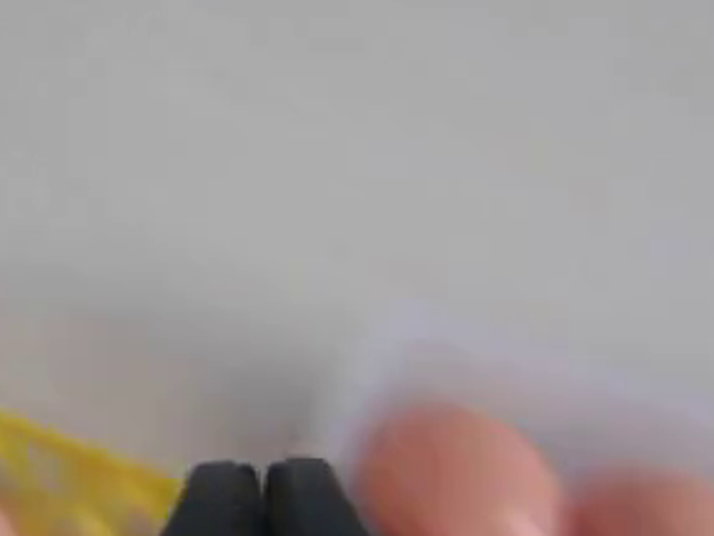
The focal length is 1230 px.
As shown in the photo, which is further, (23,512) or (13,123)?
(13,123)

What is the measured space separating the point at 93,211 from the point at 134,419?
0.07 m

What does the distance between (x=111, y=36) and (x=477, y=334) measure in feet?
0.52

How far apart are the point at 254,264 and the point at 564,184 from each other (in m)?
0.10

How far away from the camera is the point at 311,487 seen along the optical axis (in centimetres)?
11.0

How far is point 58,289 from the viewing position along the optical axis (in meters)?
0.36

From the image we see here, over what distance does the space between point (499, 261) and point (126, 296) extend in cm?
11.3

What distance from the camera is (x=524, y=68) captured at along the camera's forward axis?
414 millimetres

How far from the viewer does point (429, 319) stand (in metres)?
0.37

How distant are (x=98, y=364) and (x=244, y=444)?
4.9 cm

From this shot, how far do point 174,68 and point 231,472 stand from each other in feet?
1.01

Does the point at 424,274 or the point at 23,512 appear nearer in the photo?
the point at 23,512

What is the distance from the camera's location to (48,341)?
355 mm

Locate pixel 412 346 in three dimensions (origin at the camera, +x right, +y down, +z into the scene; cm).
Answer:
(1.6, 2.3, 36.2)

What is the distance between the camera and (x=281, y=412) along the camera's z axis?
34.9 cm

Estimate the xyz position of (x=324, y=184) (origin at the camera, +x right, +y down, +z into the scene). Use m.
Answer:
(-0.010, -0.026, 0.388)

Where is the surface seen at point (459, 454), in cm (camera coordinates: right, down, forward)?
(2.4, 4.4, 30.1)

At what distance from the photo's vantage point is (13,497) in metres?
0.30

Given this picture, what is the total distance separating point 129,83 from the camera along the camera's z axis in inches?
15.80

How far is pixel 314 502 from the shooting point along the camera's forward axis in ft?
0.35

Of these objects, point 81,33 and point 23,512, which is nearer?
point 23,512
